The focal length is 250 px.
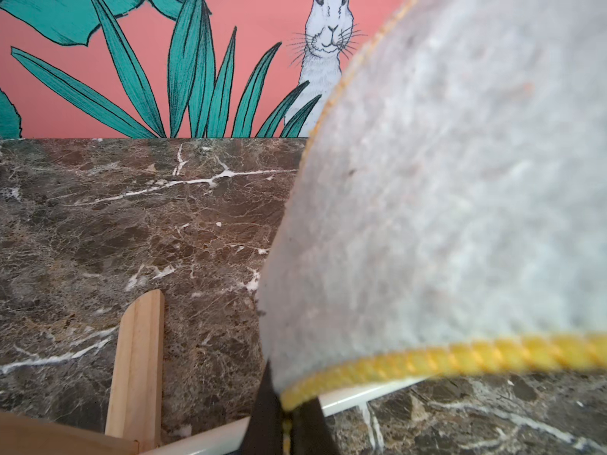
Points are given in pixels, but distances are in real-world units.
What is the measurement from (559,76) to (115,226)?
0.335 metres

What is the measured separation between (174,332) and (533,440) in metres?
0.269

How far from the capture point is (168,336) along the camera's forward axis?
8.05 inches

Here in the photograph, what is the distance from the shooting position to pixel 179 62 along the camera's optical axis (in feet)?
1.121

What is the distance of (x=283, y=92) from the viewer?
1.287 feet

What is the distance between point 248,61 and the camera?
1.167 feet

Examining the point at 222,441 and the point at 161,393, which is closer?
the point at 222,441

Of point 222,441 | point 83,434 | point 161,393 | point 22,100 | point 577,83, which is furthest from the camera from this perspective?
point 22,100

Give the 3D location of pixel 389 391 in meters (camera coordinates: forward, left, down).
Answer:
(0.182, -0.058, 0.105)

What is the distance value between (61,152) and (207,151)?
205mm

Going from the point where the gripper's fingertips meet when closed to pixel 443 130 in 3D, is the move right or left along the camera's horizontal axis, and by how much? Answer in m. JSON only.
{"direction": "right", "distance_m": 0.033}

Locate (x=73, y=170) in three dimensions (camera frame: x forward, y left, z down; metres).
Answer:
(0.318, 0.307, -0.072)

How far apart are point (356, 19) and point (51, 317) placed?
1.513 ft

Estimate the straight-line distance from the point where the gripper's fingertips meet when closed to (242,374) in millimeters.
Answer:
119

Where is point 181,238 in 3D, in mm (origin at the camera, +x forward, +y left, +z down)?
(266, 131, 11)

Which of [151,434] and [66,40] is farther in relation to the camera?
[66,40]

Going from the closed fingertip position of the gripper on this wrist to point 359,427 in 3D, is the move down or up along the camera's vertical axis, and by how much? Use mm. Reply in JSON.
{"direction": "down", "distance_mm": 80}

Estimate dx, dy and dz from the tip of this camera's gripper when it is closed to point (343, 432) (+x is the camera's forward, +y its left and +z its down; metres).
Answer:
(0.082, -0.033, 0.082)

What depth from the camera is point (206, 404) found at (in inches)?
7.06

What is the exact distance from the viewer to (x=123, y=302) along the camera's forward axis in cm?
21.8

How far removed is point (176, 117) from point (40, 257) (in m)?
0.256

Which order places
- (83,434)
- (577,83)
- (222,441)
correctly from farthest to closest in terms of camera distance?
(222,441)
(83,434)
(577,83)

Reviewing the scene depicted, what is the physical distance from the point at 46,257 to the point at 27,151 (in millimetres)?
211

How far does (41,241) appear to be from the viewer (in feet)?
0.813

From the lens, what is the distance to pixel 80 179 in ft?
1.013

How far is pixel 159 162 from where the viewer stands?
0.340 meters

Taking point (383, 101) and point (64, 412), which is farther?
point (64, 412)
